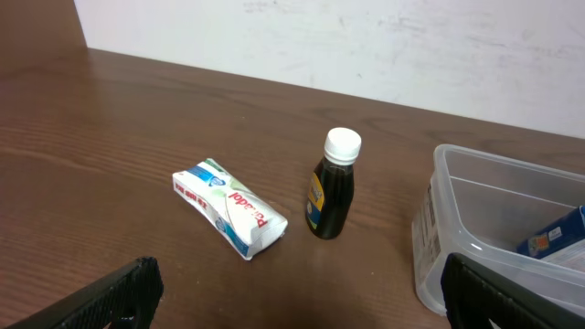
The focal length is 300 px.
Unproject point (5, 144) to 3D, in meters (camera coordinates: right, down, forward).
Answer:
(-0.354, -0.025, 0.360)

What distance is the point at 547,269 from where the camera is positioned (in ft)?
0.598

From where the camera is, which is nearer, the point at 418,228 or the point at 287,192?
the point at 418,228

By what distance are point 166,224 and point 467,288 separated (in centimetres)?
28.1

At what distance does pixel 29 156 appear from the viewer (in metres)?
0.349

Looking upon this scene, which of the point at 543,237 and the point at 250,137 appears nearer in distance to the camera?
the point at 543,237

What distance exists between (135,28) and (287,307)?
0.618m

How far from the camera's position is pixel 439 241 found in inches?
8.74

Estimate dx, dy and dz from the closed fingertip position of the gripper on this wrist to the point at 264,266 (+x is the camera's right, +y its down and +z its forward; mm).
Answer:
(-26, 58, 175)

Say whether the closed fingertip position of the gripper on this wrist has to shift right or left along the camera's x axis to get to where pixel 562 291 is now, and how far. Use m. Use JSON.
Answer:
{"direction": "right", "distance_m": 0.171}

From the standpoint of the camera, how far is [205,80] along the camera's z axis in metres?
0.569

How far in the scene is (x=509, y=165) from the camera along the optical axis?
0.276 meters

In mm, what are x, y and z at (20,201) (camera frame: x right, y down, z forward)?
(-275, 36, 295)

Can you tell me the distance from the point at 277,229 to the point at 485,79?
0.492 metres

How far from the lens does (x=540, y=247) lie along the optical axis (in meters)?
0.274

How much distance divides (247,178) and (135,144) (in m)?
0.160

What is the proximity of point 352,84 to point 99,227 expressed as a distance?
0.477 meters

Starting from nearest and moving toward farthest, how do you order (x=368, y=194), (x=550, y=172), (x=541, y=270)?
(x=541, y=270)
(x=550, y=172)
(x=368, y=194)

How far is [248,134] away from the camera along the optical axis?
0.438 meters

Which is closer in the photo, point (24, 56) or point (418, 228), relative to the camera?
point (418, 228)

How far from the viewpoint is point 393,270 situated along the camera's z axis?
282 mm

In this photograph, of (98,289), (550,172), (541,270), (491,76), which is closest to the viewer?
(98,289)

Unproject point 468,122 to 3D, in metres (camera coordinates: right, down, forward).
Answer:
(0.330, -0.081, 0.559)

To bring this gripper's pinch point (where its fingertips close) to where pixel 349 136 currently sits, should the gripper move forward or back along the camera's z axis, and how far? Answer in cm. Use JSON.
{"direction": "forward", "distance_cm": 15.9}

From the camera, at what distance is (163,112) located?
460mm

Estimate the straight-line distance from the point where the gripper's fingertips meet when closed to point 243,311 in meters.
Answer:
0.168

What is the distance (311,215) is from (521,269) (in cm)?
17.2
